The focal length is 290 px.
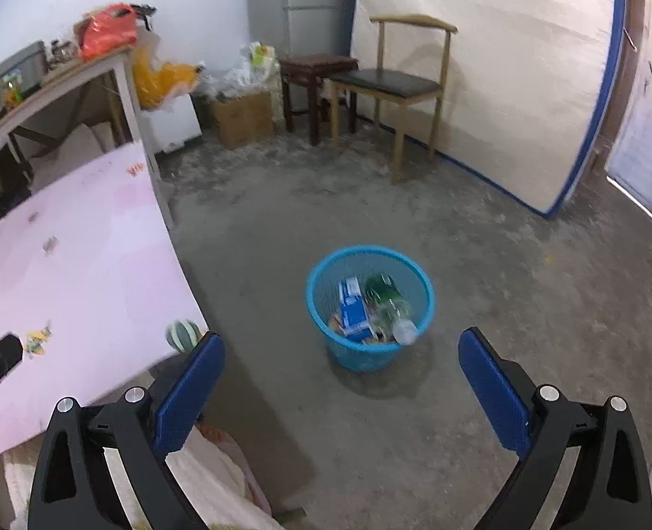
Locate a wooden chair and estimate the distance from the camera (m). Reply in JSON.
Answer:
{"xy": [399, 84], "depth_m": 0.960}

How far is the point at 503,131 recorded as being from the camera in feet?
3.334

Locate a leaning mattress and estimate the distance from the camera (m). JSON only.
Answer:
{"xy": [484, 60], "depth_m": 0.902}

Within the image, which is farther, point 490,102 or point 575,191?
point 575,191

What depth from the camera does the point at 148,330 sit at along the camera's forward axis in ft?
0.716

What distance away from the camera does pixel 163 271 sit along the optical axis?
0.888 feet

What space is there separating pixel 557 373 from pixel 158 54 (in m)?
2.680

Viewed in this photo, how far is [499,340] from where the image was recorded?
68.7 cm

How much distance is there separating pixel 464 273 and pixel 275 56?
5.289ft

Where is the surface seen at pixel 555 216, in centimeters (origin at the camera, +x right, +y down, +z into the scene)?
(108.2, -21.8, 104.5)

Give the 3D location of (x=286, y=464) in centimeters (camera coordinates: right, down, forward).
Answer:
(-9.1, 43.7, 52.4)

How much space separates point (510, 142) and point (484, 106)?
20.3 centimetres

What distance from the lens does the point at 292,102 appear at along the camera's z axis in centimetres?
154.1

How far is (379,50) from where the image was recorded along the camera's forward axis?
1.106 meters

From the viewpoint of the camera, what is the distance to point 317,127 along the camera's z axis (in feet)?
4.505

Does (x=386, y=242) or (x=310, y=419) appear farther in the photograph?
(x=386, y=242)

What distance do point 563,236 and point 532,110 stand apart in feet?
1.873

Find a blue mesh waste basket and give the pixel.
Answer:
(369, 309)

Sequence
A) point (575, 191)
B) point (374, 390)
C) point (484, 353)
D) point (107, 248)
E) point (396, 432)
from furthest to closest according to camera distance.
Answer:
point (575, 191) → point (374, 390) → point (396, 432) → point (107, 248) → point (484, 353)

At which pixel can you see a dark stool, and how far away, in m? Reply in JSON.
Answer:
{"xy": [314, 69], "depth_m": 1.119}

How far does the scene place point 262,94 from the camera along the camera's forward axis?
4.382 ft

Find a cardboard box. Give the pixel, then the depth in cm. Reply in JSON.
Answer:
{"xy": [244, 117], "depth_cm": 137.3}
